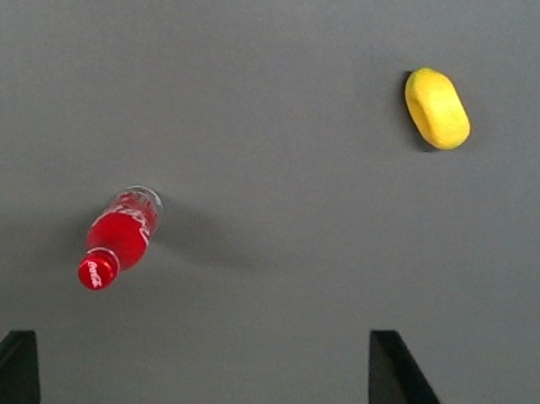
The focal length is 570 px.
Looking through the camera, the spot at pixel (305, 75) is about 585 mm away.
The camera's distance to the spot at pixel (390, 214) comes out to 628 mm.
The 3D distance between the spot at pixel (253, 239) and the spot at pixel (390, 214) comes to 151 mm.
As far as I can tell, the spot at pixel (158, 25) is 561 mm from the camera.
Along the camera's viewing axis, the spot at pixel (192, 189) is 606 mm out.
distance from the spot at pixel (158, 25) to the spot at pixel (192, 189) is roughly 176 mm
